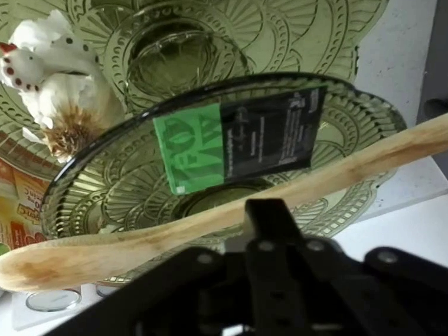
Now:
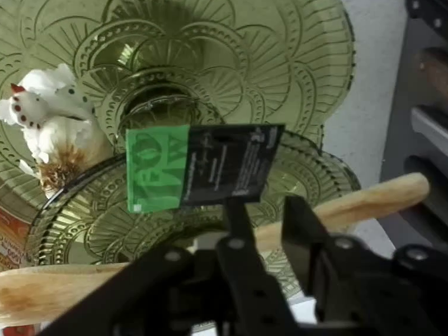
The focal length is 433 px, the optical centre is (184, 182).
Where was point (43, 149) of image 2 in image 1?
[45, 114]
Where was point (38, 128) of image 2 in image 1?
[37, 90]
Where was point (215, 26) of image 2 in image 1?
out of view
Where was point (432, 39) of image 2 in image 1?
out of view
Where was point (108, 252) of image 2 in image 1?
[130, 218]
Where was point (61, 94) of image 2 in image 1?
[57, 46]
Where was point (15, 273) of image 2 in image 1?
[35, 248]
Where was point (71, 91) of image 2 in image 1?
[69, 40]
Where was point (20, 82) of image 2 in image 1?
[11, 38]
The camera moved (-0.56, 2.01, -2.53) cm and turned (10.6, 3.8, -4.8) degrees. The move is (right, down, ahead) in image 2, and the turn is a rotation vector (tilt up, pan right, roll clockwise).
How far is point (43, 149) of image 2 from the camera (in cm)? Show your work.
Same point in image 1: (45, 114)
Lens distortion: small
With the camera's turn undone = (45, 114) rotated by (-10.6, -3.8, 4.8) degrees = (18, 181)
Parallax in y = 181 - 149 = 32 px
Pixels from centre = 181 - 182 = -1 px
Depth = (focal length * move down - pixels from centre * move ahead) / parallax = (433 * 2.01 - (-1) * (-2.53)) / 32 = (870.33 - 2.53) / 32 = 867.8 / 32 = 27.1 cm
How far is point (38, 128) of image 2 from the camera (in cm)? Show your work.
Same point in image 1: (37, 90)
Lens distortion: small
With the camera's turn undone = (37, 90) rotated by (-10.6, -3.8, 4.8) degrees = (13, 157)
Parallax in y = 157 - 128 = 29 px
Pixels from centre = 157 - 182 = -25 px
Depth = (focal length * move down - pixels from centre * move ahead) / parallax = (433 * 2.01 - (-25) * (-2.53)) / 29 = (870.33 - 63.25) / 29 = 807.08 / 29 = 27.8 cm
